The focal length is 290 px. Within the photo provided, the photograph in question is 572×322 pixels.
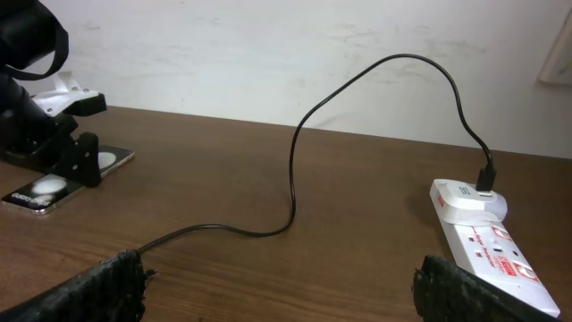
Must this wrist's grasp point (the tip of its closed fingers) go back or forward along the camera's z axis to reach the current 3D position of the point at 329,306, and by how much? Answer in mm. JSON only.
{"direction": "forward", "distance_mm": 172}

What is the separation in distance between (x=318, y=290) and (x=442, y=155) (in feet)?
1.309

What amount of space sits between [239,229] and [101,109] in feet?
0.876

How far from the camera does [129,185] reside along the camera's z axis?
0.415 m

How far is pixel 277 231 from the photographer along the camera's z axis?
0.348 m

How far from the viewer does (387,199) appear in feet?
1.360

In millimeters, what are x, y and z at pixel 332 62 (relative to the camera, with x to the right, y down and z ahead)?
(93, -187, 554)

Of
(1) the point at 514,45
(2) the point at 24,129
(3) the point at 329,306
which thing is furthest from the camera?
(1) the point at 514,45

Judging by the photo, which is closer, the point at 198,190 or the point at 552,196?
the point at 198,190

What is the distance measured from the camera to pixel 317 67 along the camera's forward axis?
22.16 inches

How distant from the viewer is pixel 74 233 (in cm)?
32.9

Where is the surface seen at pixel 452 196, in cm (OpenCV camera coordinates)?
(19.3, 4.1, 32.9)

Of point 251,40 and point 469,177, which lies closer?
point 469,177

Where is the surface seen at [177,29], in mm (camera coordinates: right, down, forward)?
(-212, -262, 576)

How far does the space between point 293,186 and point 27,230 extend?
1.066 ft

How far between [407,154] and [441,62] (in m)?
0.175

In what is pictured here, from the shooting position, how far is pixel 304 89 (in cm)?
58.9

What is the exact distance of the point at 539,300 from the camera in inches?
9.98

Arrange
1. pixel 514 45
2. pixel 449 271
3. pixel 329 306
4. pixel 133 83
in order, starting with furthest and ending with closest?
1. pixel 133 83
2. pixel 514 45
3. pixel 329 306
4. pixel 449 271

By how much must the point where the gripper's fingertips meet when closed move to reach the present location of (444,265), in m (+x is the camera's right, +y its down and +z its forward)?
(0.046, -0.005, -0.013)

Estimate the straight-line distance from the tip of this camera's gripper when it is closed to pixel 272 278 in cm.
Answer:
21.3

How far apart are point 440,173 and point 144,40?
0.627m

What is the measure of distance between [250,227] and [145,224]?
127mm

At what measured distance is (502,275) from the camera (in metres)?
0.273

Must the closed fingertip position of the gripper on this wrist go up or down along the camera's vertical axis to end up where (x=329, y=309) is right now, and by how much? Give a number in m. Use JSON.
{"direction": "down", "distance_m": 0.102}

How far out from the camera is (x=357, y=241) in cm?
34.0

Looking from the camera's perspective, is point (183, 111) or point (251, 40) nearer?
point (251, 40)
